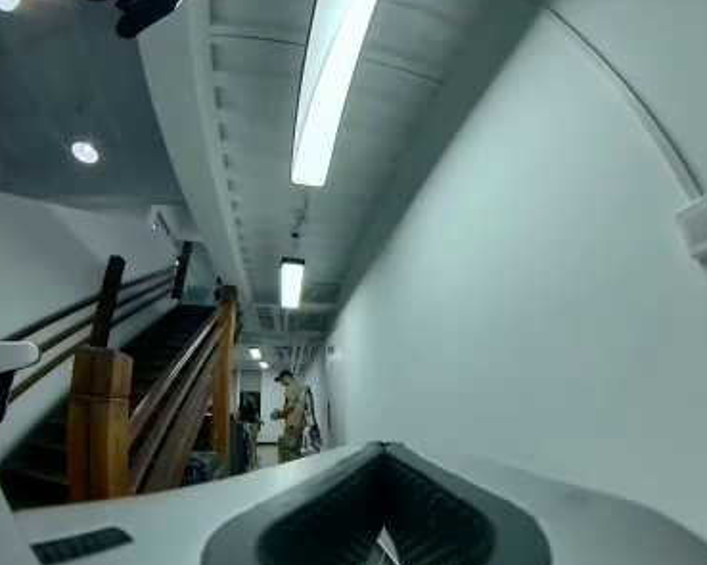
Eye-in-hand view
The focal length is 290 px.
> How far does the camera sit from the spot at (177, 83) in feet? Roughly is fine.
4 feet.
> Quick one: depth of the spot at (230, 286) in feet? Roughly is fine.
11 feet.
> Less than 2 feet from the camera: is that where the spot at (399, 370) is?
No.
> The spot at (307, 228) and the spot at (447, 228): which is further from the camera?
The spot at (307, 228).
